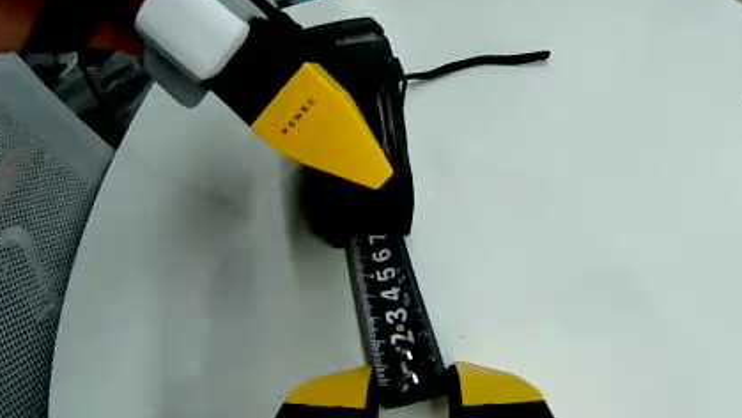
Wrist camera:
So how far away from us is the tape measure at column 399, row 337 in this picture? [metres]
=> The camera sees the tape measure at column 399, row 337 at a depth of 0.118 m.
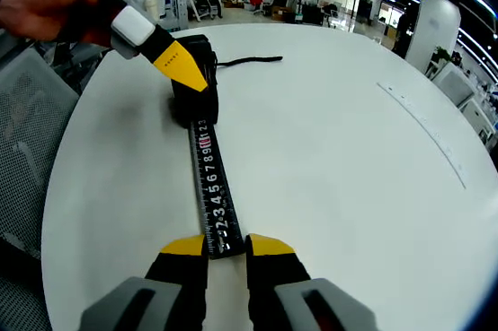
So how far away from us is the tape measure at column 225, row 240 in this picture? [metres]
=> The camera sees the tape measure at column 225, row 240 at a depth of 0.108 m.
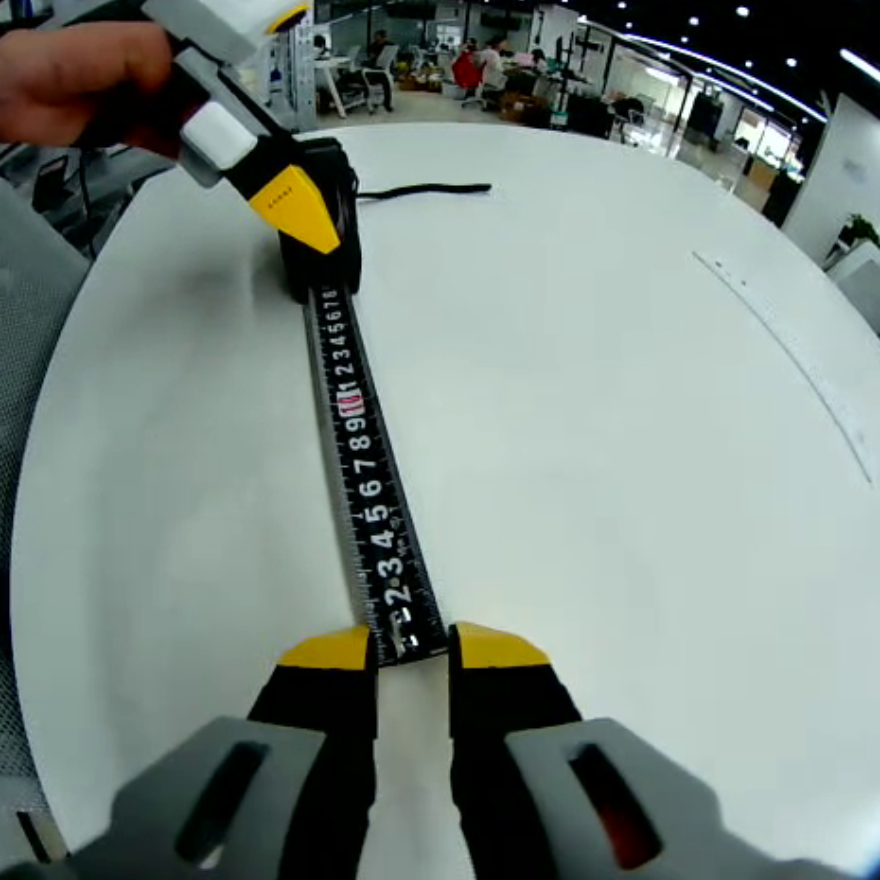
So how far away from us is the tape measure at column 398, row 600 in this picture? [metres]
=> The camera sees the tape measure at column 398, row 600 at a depth of 0.117 m.
